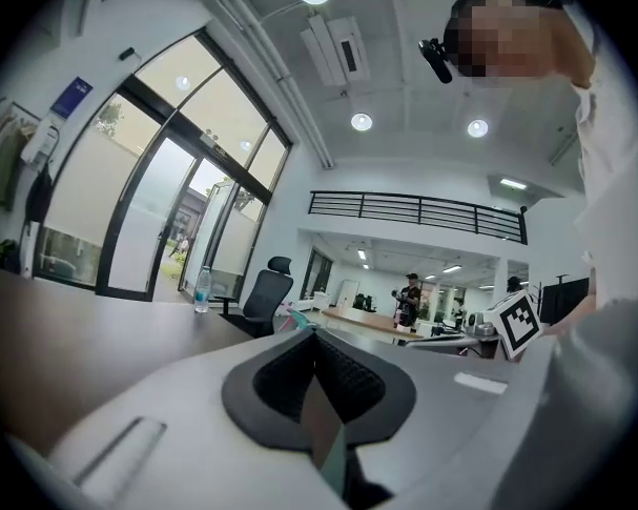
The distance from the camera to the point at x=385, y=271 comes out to 6.75 meters.
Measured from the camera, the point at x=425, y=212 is 3.51 meters away.
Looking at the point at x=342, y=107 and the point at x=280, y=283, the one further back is the point at x=342, y=107.
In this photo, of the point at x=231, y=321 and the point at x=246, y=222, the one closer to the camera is the point at x=231, y=321.
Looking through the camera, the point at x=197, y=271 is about 2.38 meters away.
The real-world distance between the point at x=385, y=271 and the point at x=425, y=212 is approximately 3.71 meters.
